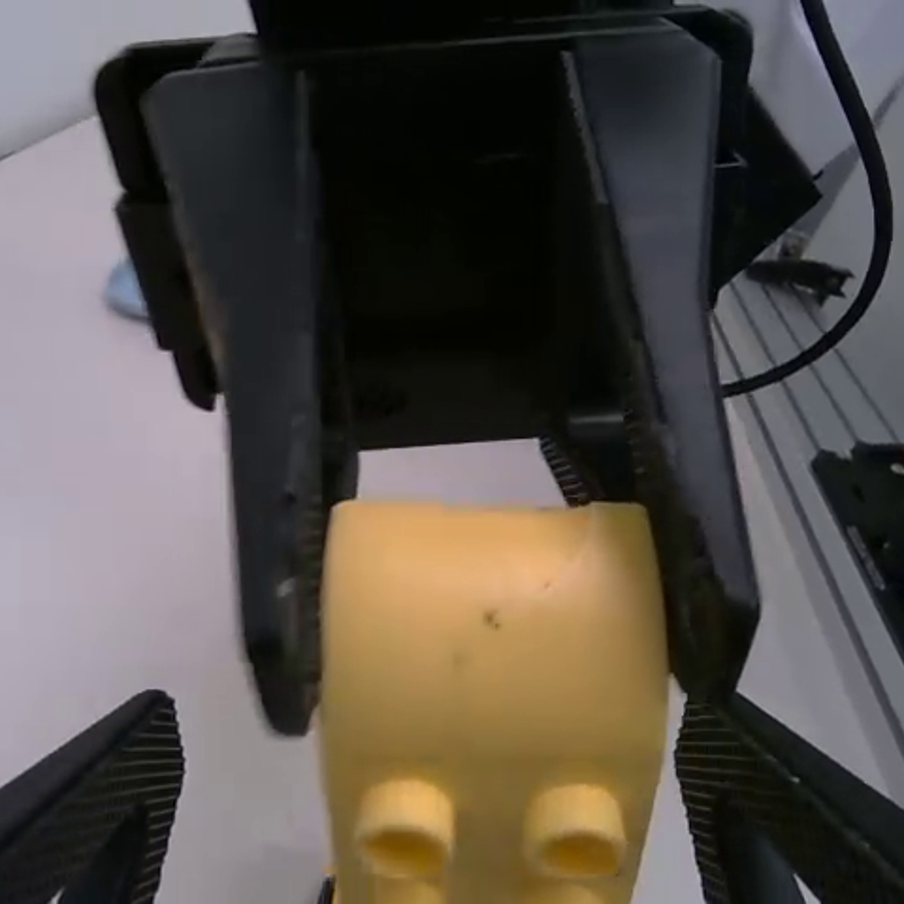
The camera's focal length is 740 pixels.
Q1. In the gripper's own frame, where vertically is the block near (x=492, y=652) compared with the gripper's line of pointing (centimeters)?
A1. About 2.9 cm up.

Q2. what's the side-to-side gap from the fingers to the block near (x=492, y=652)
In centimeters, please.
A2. Roughly 0.5 cm to the right.

